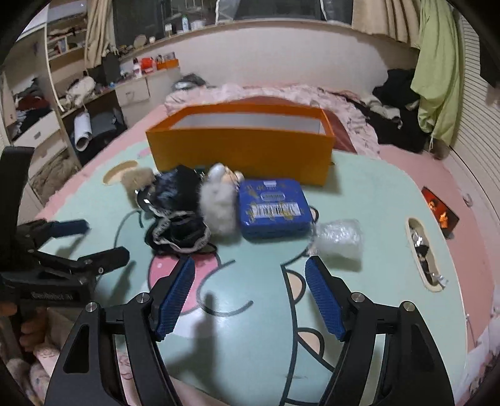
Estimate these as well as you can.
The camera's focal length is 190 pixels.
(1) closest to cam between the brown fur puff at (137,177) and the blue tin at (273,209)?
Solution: The blue tin
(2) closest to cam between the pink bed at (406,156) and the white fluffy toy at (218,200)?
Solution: The white fluffy toy
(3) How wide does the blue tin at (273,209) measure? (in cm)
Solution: 6.5 cm
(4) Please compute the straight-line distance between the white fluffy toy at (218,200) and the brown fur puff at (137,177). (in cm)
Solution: 12.4 cm
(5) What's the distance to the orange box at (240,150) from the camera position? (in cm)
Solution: 20.9 cm
